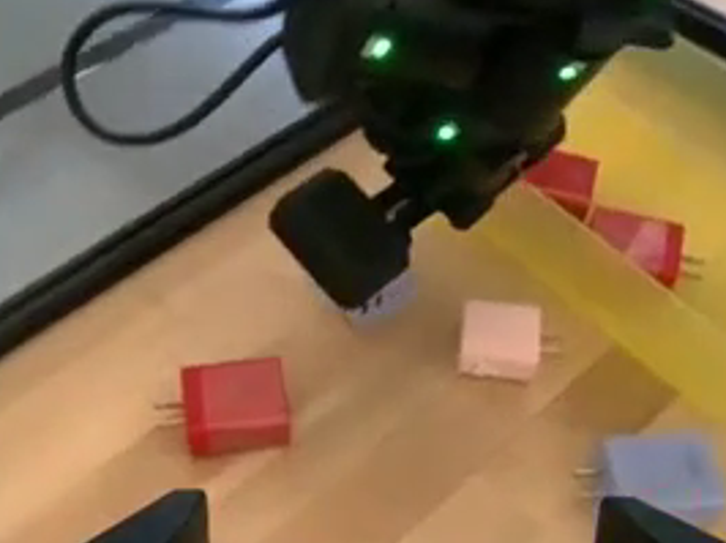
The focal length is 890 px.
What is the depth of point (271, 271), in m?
0.558
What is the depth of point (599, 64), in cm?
35.8
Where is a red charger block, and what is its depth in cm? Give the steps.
Position in the image: (233, 391)
Edges: (185, 413), (288, 400)
Apparent size = √((288 - 185)² + (413 - 400)²) = 104 px
Physical size ≈ 5.5 cm
Distance from the camera = focal length · physical size / apparent size = 890 · 5.5 / 104 = 47.1 cm
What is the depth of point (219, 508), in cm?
46.4
